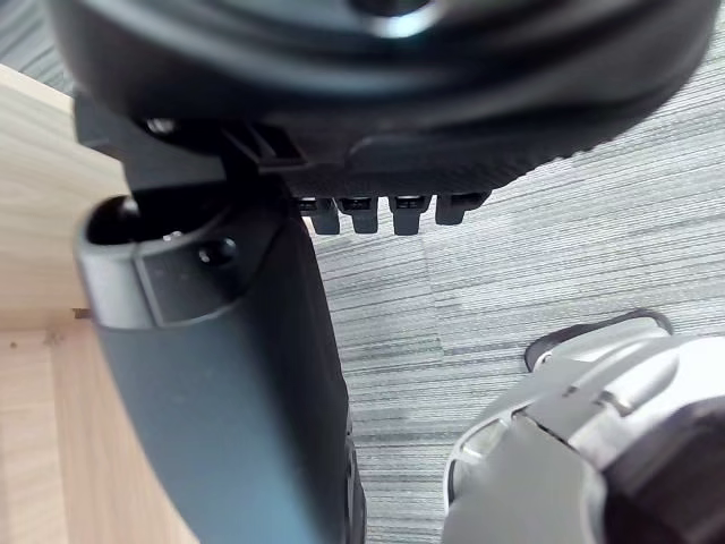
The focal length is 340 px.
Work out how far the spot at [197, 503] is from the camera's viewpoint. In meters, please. roughly 0.063 m
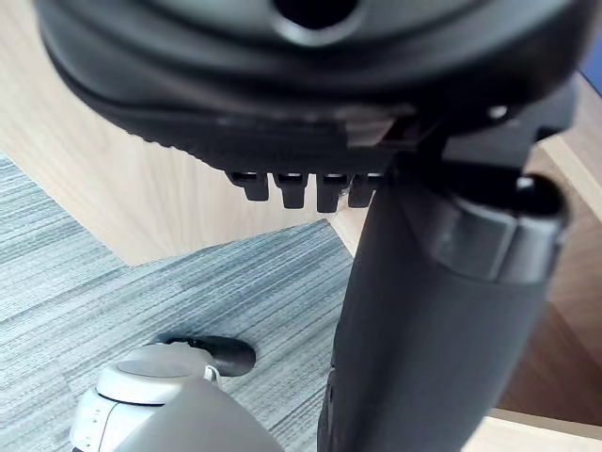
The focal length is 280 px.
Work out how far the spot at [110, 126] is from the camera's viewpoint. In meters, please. roughly 0.224 m
